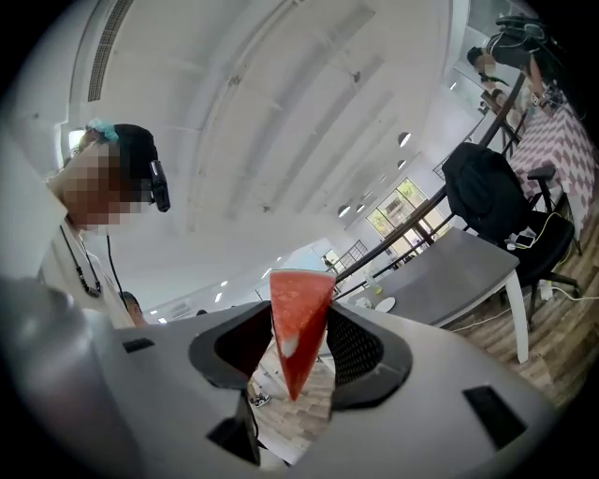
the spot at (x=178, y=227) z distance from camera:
223.8 centimeters
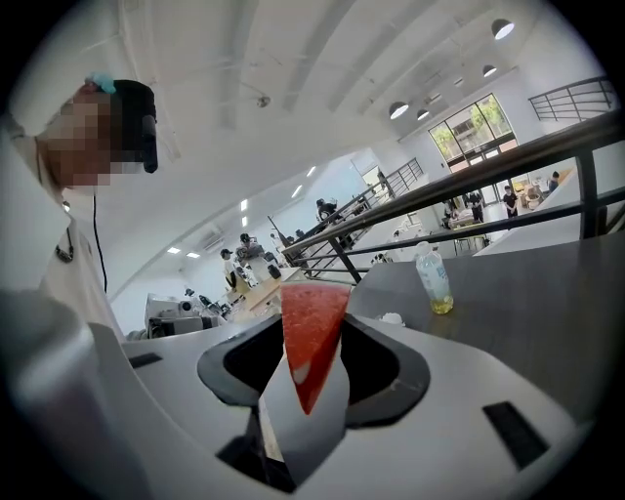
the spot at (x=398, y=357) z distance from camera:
5.0 centimeters
